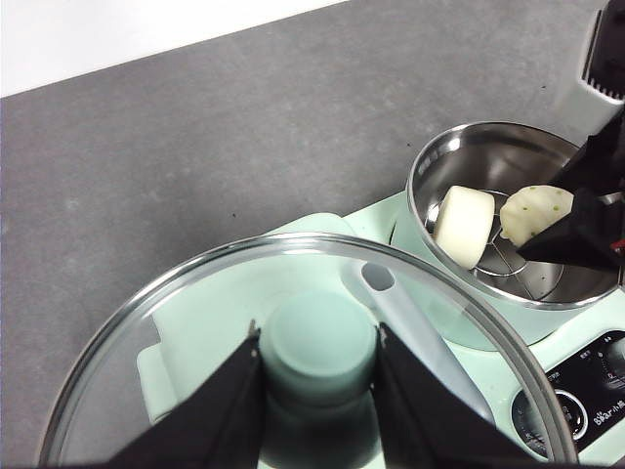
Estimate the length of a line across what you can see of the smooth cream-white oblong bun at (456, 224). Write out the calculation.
Physical size ≈ 3.8 cm
Edge pixels: (436, 219), (488, 234)
Size in pixels = √((488 - 436)² + (234 - 219)²) = 54 px
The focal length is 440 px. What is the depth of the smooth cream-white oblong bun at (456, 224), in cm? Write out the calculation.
Depth = focal length · physical size / size in pixels = 440 · 3.8 / 54 = 31.0 cm
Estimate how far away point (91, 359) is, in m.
0.145
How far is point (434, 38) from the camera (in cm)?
64.7
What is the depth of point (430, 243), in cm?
29.0
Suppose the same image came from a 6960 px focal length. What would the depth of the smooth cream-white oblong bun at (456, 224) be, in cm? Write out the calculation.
Depth = focal length · physical size / size in pixels = 6960 · 3.8 / 54 = 489.8 cm
